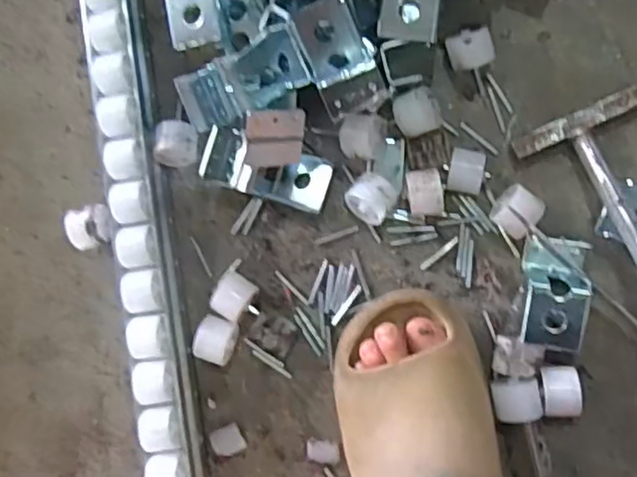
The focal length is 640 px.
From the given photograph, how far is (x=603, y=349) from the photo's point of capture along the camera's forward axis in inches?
19.52

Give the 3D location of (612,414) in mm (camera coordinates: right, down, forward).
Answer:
(224, 132, 499)

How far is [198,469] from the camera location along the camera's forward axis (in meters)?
0.528

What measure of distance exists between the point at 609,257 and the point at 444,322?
0.472 ft

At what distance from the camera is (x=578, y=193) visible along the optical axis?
0.501m

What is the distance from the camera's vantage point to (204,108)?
1.627 feet

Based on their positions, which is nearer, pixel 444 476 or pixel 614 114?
pixel 444 476

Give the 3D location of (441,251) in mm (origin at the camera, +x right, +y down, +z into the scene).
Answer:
(99, 9, 515)

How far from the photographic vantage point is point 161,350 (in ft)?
1.674

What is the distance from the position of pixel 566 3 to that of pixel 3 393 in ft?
1.911

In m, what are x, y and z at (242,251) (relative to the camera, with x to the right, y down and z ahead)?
(-0.064, 0.010, 0.540)

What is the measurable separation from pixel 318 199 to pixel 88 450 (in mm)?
293

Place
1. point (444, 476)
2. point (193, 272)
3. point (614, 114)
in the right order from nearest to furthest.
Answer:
point (444, 476)
point (614, 114)
point (193, 272)

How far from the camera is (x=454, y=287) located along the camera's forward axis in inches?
20.27

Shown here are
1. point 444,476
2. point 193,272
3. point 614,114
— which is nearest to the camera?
point 444,476

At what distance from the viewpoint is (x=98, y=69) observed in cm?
52.4

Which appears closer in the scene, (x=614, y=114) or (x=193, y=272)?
(x=614, y=114)

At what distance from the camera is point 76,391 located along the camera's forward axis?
56.5 cm

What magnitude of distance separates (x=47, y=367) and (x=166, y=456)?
145mm

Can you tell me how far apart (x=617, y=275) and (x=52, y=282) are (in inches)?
18.49

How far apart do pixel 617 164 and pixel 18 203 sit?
50.4 cm

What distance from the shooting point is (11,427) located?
578mm

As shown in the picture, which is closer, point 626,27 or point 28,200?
point 626,27
